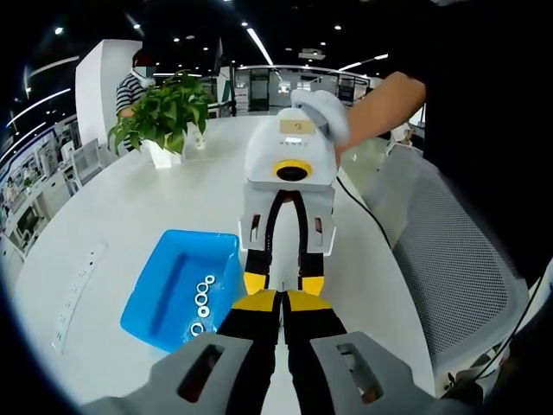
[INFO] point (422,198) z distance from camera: 27.1 centimetres
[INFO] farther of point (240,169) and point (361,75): point (361,75)
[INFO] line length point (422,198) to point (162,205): 57.1 centimetres
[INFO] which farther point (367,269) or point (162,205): point (162,205)
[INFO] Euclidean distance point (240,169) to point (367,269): 43.8 centimetres
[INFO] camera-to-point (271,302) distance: 9.6 centimetres
